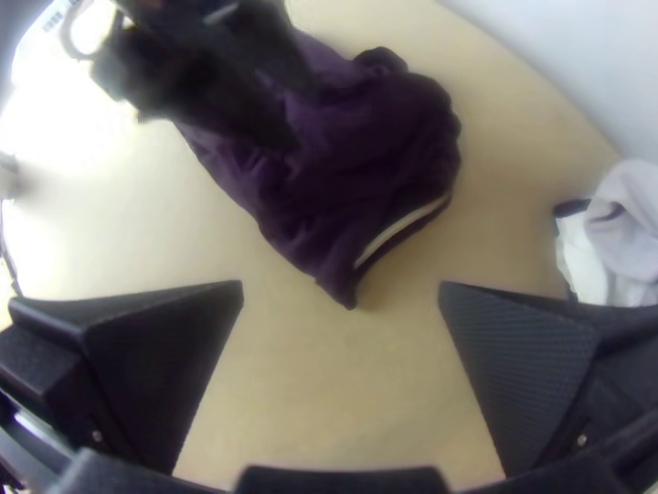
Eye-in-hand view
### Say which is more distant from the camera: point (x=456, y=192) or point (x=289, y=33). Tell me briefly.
point (x=456, y=192)

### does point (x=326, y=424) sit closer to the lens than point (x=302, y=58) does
no

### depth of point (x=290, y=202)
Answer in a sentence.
The camera is 26.3 cm from point (x=290, y=202).

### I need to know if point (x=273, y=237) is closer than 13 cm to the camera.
no

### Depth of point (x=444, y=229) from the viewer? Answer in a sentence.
It's 29.1 cm away.

